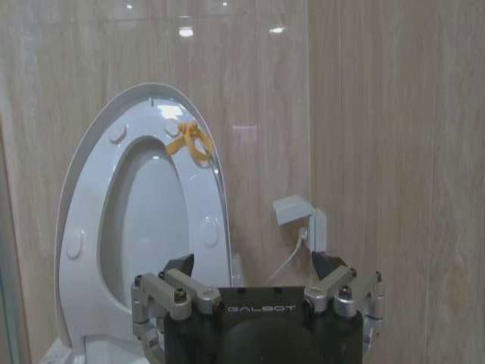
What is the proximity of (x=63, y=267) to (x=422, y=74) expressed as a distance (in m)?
0.699

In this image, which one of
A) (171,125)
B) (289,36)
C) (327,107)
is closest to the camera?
(171,125)

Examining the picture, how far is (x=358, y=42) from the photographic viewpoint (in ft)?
1.761

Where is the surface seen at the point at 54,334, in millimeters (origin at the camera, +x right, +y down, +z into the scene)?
(-682, 384, 859)

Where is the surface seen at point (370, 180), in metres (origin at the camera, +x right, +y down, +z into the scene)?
(0.251, -0.012, 0.502)

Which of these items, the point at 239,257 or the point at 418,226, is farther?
the point at 239,257

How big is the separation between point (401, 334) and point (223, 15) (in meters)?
0.824

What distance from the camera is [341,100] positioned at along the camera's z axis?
62.5 cm

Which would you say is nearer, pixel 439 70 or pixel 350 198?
pixel 439 70

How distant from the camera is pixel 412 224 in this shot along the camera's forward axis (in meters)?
0.390

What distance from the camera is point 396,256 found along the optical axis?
432 mm

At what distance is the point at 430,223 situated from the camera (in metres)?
0.354

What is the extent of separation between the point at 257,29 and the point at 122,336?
78.0 centimetres

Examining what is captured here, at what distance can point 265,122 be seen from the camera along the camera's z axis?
854 mm

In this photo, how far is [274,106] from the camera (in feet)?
2.801

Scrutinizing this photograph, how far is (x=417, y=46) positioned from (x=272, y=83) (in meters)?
0.521

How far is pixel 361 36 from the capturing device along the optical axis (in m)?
0.523
